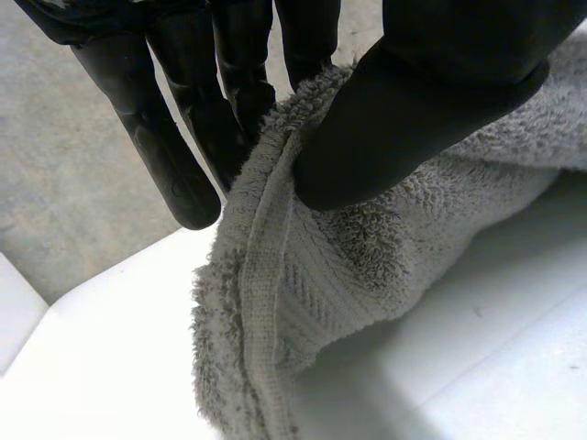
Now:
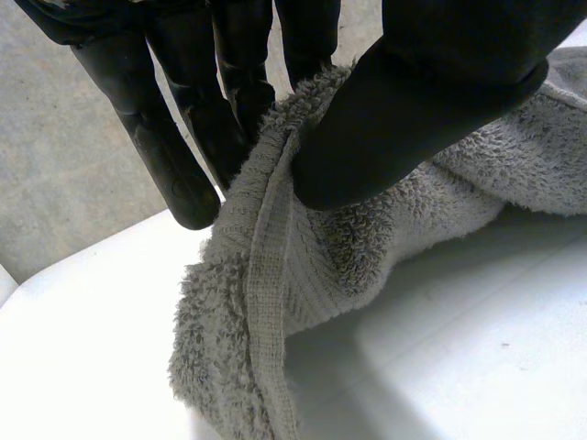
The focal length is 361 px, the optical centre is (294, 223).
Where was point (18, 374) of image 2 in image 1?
[58, 399]
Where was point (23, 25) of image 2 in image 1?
[45, 53]
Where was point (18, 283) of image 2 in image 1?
[49, 304]
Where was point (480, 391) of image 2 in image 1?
[553, 421]
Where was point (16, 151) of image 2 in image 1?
[42, 175]
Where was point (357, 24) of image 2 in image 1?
[369, 29]
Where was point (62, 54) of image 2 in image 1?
[81, 79]
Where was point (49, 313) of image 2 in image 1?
[83, 335]
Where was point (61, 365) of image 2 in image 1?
[100, 389]
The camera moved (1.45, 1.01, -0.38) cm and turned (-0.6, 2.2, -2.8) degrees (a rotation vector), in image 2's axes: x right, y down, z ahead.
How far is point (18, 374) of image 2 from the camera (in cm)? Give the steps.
Match in image 1: (58, 399)
Lens distortion: small
With the camera's turn undone = (58, 399) rotated by (0.6, -2.2, 2.8) degrees = (30, 387)
Shift in y = 387 - 374 = 13 px
Pixels from centre = 387 - 223 = 164 px
Depth = (focal length * move down - pixels from centre * move ahead) / shift = (361 * 1.01 - 164 * (-0.38)) / 13 = (364.61 - (-62.32)) / 13 = 426.93 / 13 = 32.8 cm
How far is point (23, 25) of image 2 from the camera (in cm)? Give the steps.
Match in image 1: (45, 53)
Lens distortion: small
With the camera's turn undone = (45, 53) rotated by (0.6, -2.2, 2.8) degrees = (32, 31)
Shift in x = 32 - 23 = 9 px, too small to triangulate
Depth ~ 51.0 cm
